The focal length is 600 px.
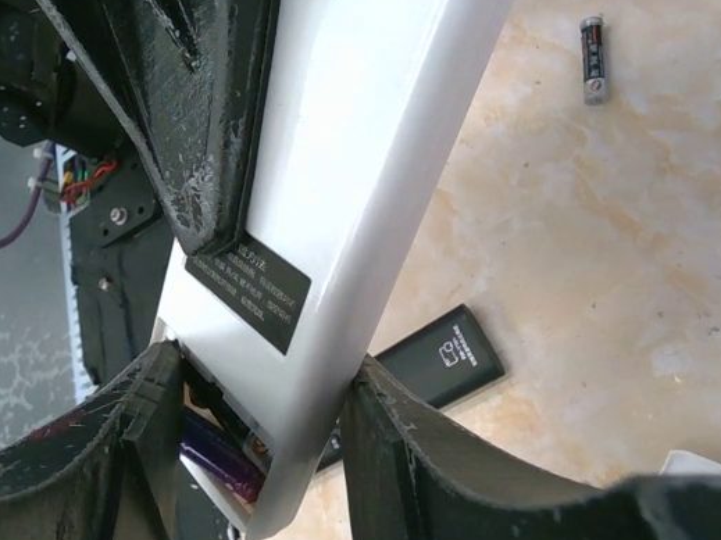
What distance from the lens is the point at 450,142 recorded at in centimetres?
10.1

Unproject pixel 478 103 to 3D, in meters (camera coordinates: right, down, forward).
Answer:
(0.062, -0.090, 0.335)

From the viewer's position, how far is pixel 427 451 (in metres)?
0.084

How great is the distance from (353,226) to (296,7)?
40 mm

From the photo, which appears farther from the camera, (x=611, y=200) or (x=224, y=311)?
(x=611, y=200)

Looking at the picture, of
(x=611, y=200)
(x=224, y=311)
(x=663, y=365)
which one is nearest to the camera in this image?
(x=224, y=311)

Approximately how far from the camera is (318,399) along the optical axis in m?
0.116

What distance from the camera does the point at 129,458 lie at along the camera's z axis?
0.273 feet

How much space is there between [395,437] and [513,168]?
0.827ft

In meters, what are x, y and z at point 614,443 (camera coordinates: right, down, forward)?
(0.108, 0.075, 0.274)

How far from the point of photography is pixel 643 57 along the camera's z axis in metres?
0.301

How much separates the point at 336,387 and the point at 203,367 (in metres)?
0.034

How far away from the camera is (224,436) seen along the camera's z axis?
13.2 centimetres

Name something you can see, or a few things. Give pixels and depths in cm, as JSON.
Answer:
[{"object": "purple battery", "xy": [220, 453], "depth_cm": 13.0}]

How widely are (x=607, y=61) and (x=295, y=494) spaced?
0.880 ft

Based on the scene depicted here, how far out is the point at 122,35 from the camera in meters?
0.121

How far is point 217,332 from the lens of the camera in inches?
5.02

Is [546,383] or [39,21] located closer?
[546,383]
